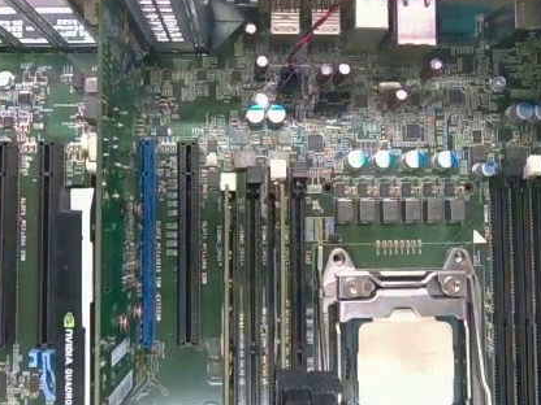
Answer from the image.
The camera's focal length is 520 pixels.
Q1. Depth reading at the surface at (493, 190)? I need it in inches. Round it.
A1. ~9 in

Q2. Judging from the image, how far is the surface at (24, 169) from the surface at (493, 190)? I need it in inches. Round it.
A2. ~8 in

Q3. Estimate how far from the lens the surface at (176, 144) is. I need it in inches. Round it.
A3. ~9 in

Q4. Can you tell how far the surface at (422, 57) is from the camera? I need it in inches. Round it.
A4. ~9 in

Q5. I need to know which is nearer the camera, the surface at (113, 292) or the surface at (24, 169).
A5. The surface at (113, 292)

